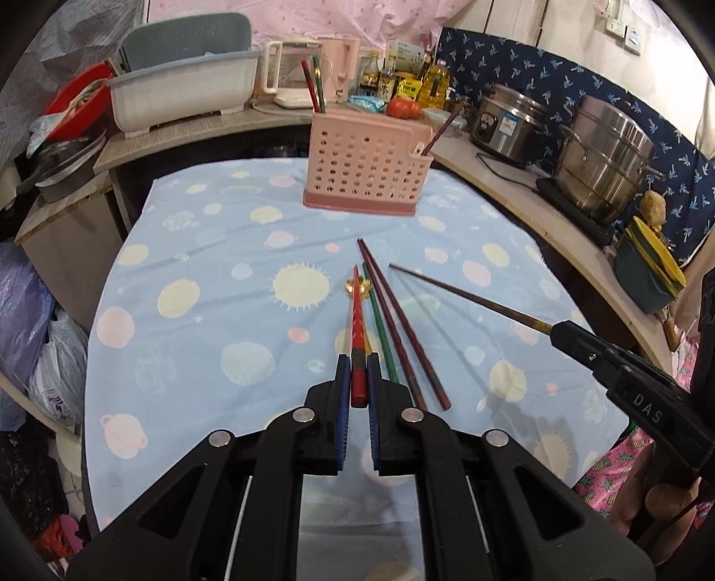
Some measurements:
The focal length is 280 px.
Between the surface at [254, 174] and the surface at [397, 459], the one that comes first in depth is the surface at [397, 459].
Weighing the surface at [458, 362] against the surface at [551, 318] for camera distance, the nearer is the surface at [458, 362].
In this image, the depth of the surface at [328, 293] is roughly 29.7 centimeters.
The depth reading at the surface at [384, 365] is 25.0 centimeters.
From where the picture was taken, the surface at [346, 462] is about 18.2 centimeters away.
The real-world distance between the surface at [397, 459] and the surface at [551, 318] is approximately 39.5 centimeters.
